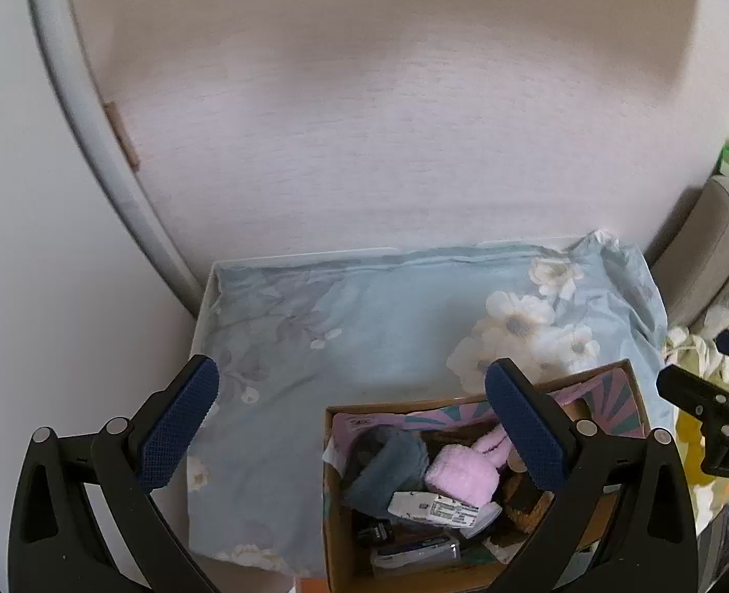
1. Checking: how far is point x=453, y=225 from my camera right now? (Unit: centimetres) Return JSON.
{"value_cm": 39.8}
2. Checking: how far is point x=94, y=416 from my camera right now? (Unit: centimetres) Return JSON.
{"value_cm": 23.1}
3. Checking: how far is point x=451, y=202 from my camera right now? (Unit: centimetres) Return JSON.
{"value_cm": 36.7}
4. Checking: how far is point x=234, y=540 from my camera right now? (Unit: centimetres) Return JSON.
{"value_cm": 26.5}
